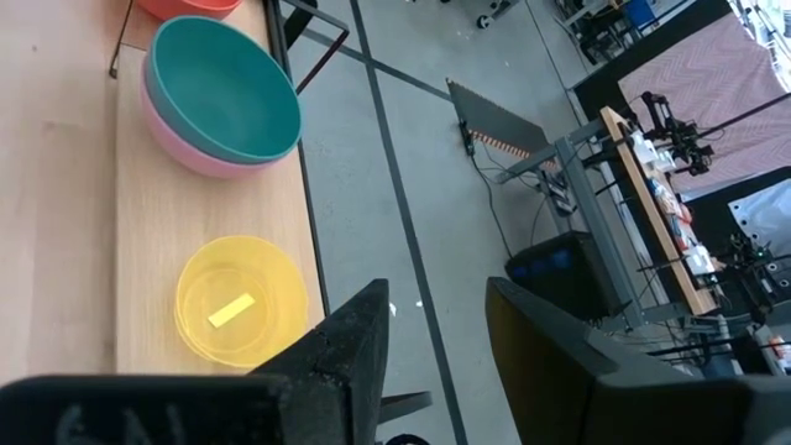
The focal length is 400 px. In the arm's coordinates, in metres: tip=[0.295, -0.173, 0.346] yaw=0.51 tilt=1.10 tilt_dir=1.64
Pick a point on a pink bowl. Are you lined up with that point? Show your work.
Pink bowl: pixel (183, 152)
Where the gripper would land if lowered vertically: (138, 417)
Error right in the image ≈ -0.050 m, ignoring height (the point only appears right of the landing spot because of the viewpoint)
Error up in the image ≈ 0.204 m
Image right, in the arm's axes = (cos(yaw), sin(yaw)) = (cos(0.51), sin(0.51)) = (0.873, 0.488)
Image up, in the arm's axes = (-sin(yaw), cos(yaw)) = (-0.488, 0.873)
Move = error right · image right + error up · image up = -0.050 · (0.873, 0.488) + 0.204 · (-0.488, 0.873) = (-0.143, 0.154) m
Goal = tip + move = (0.295, -0.173) + (-0.143, 0.154) = (0.152, -0.019) m
Length of the move = √((-0.143)² + 0.154²) = 0.210 m
Lined up (within 0.02 m)? 0.210 ≥ 0.02, so no
